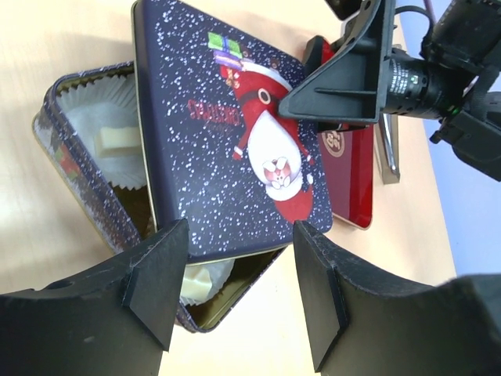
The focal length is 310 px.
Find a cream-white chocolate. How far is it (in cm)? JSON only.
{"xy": [112, 141], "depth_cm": 19.5}
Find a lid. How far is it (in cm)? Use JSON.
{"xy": [236, 168], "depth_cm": 20.4}
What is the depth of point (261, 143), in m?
0.23
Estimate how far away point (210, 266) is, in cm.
23.8
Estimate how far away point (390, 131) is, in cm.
51.7
